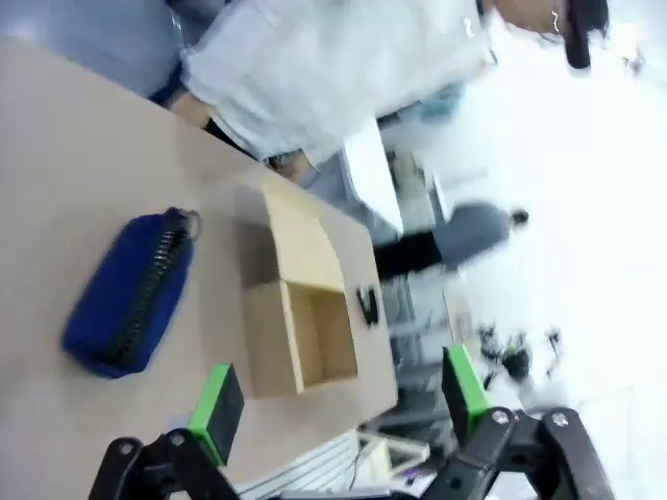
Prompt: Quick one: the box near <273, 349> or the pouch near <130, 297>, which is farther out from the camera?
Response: Looks like the box.

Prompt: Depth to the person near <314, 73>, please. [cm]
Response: Roughly 65.9 cm.

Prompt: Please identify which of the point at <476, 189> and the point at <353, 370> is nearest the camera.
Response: The point at <353, 370> is closest.

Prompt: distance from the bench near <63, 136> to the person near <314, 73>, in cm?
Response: My estimate is 46.3 cm.

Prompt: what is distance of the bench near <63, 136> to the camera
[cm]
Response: I'd estimate 36.5 cm.

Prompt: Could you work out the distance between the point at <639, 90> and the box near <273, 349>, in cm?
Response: I'd say 536.0 cm.

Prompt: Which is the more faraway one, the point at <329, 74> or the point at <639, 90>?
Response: Probably the point at <639, 90>.

